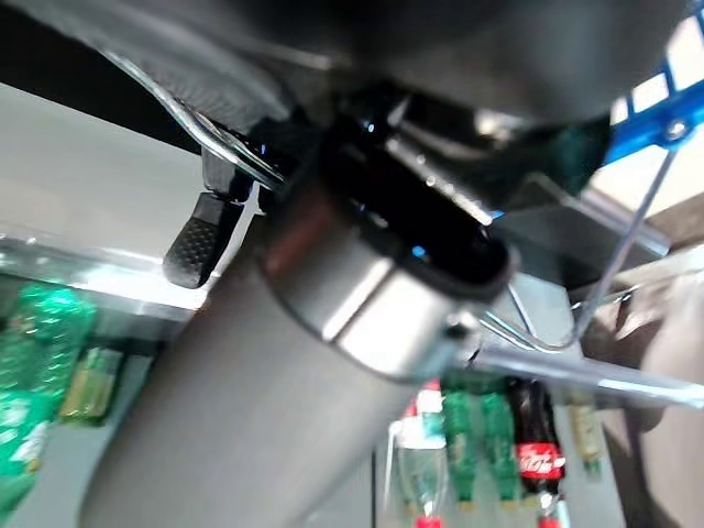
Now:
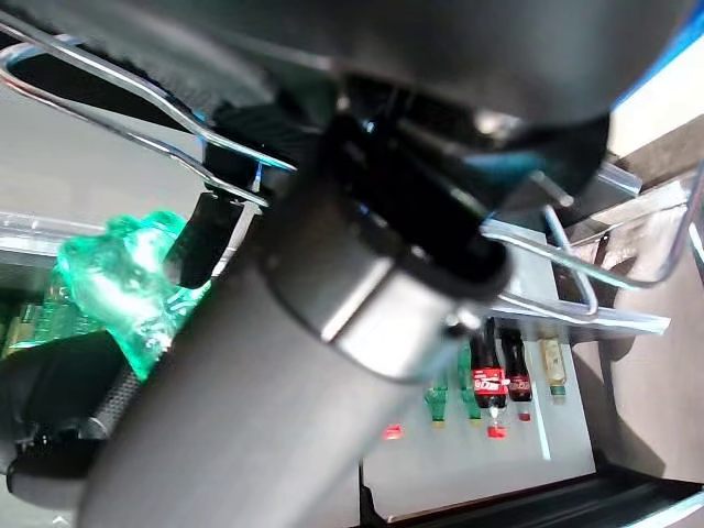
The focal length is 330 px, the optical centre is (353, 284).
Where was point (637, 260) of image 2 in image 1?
[663, 323]
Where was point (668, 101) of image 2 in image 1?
[697, 164]
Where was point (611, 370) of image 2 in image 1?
[639, 441]
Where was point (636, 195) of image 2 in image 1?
[662, 256]
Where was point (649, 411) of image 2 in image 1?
[684, 491]
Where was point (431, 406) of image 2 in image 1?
[458, 482]
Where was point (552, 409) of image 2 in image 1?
[586, 487]
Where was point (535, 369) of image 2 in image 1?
[565, 438]
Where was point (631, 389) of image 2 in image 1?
[663, 466]
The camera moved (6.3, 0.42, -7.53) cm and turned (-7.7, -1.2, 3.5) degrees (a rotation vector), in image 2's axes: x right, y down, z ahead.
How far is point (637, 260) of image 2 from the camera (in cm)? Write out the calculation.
In image 1: (663, 323)
Lens distortion: small
With the camera's turn undone = (663, 323) rotated by (7.7, 1.2, -3.5) degrees = (676, 259)
Shift in x = 676 - 637 = 39 px
Pixels from centre = 676 - 353 = 323 px
Depth = (focal length * move right - pixels from centre * move ahead) / shift = (330 * 6.3 - 323 * (-7.53)) / 39 = (2079 - (-2432.19)) / 39 = 4511.19 / 39 = 115.7 cm
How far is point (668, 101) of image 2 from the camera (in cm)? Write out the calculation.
In image 1: (697, 164)
Lens distortion: too large to triangulate
Estimated depth ≈ 83.6 cm
